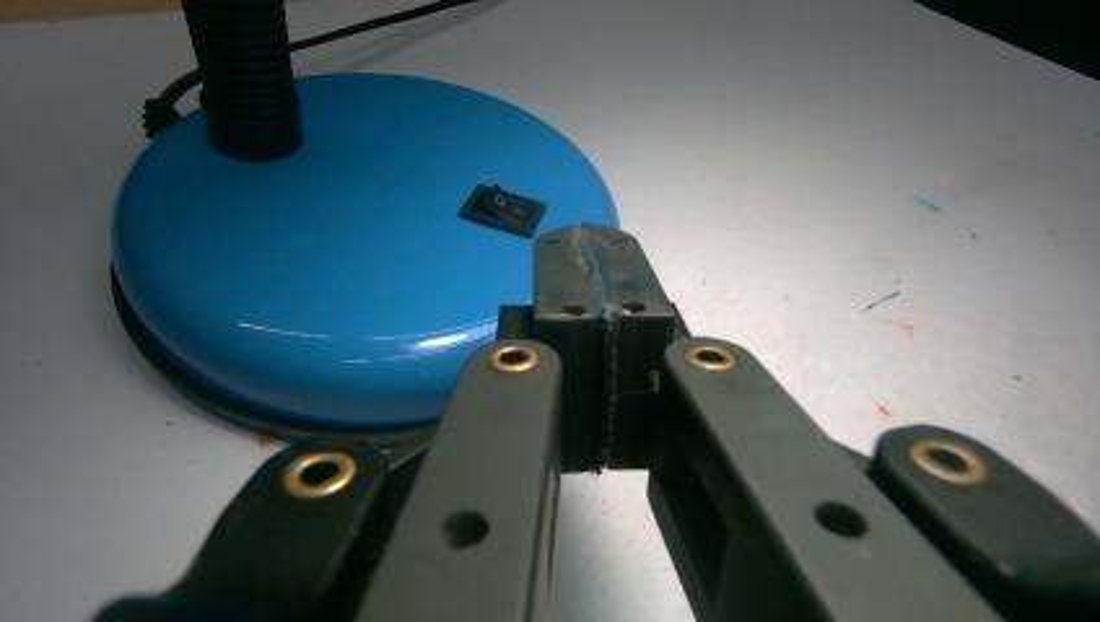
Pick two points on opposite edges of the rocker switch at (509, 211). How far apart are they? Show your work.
Physical size ≈ 2.2 cm
Edge pixels: (467, 198), (541, 222)
Size in the image = √((541 - 467)² + (222 - 198)²) = 78 px
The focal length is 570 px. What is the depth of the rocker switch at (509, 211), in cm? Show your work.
Distance from the camera = focal length × physical size / size in the image = 570 × 2.2 / 78 = 16.1 cm
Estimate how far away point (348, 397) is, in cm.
12.4
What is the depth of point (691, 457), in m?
0.068
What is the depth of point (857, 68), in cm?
36.1
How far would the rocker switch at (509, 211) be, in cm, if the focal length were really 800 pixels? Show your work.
Distance from the camera = focal length × physical size / size in the image = 800 × 2.2 / 78 = 22.6 cm
